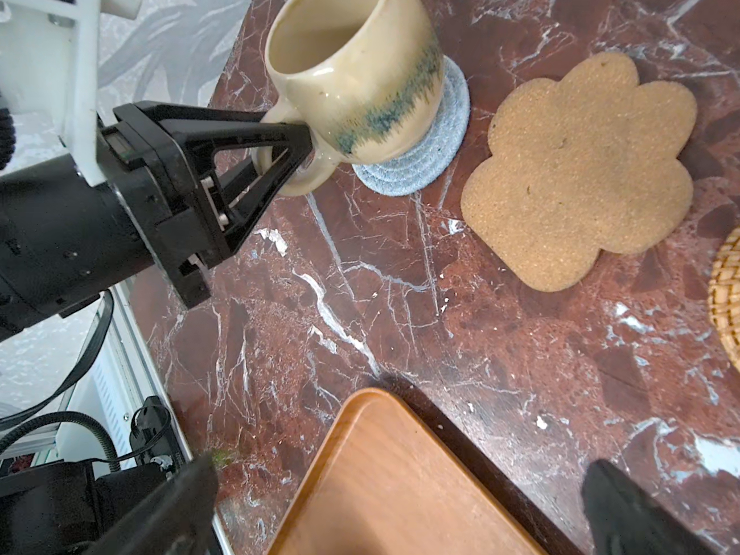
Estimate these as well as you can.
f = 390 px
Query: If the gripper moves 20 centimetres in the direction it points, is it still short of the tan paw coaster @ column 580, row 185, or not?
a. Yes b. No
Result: b. No
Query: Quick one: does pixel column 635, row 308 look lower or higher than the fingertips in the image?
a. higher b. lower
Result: a. higher
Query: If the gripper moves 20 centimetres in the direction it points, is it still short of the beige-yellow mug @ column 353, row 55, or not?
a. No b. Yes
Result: a. No
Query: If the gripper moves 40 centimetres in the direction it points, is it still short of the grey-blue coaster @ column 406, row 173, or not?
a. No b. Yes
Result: a. No
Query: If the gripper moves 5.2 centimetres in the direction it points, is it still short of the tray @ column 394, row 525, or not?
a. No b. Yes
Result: b. Yes
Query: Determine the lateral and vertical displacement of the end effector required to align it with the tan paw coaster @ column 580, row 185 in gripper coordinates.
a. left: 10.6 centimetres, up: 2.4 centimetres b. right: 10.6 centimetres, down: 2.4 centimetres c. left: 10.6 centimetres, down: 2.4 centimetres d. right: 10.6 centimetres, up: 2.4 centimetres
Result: d. right: 10.6 centimetres, up: 2.4 centimetres
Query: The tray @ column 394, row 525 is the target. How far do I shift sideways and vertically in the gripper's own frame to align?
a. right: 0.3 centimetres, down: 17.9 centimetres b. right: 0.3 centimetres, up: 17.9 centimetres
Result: a. right: 0.3 centimetres, down: 17.9 centimetres
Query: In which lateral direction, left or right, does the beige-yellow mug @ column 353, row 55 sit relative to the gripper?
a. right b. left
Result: b. left
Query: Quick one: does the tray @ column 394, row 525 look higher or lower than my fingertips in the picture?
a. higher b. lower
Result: b. lower
